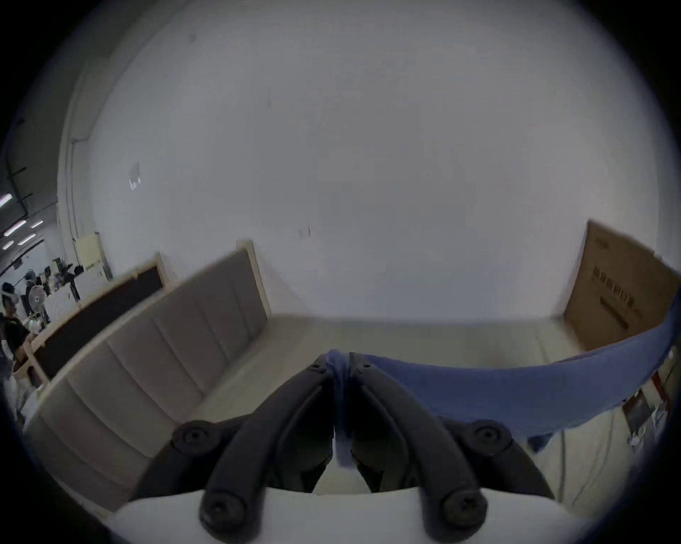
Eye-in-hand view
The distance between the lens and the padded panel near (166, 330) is 40.6 cm.
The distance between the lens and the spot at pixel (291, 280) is 86.0 cm.
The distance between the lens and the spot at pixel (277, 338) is 72.6 cm.
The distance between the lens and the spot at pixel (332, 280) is 80.8 cm.
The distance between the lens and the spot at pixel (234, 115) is 58.0 cm.
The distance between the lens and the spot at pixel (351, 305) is 83.8 cm.
